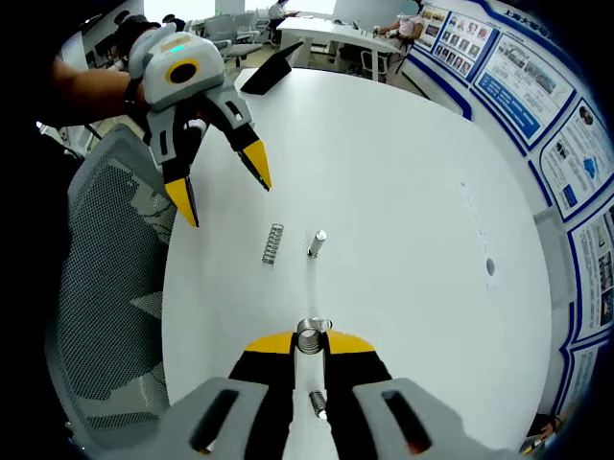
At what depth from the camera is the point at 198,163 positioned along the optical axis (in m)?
0.301

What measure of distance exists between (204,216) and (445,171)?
51.0cm

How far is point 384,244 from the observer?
28.4cm

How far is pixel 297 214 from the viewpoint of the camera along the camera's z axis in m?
0.285

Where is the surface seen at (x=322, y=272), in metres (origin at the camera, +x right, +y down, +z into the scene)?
(0.016, 0.046, 0.256)

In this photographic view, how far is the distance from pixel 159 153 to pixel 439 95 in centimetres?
329.2

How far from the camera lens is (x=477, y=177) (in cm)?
41.8

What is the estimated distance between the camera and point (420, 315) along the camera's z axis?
0.815 ft

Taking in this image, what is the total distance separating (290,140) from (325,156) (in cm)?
7.5

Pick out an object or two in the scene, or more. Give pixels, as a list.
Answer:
- grey mesh chair (106, 288)

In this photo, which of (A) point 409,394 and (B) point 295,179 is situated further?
(B) point 295,179

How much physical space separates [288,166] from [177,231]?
0.663 feet

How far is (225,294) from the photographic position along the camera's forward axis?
228mm

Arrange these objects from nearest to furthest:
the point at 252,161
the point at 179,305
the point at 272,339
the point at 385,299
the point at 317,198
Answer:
the point at 272,339 → the point at 252,161 → the point at 179,305 → the point at 385,299 → the point at 317,198

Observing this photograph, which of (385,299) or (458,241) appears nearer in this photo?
(385,299)

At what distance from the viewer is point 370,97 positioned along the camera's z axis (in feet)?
1.562

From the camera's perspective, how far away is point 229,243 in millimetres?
254

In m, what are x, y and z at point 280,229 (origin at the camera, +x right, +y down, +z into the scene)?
(-0.040, -0.009, 0.269)
